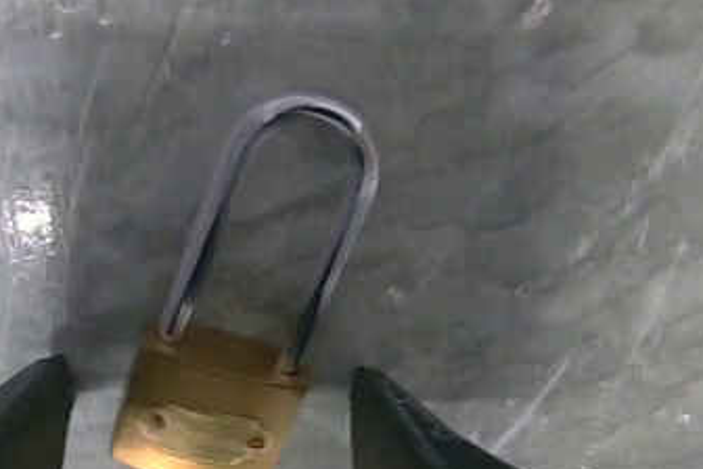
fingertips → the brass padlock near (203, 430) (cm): 0.9
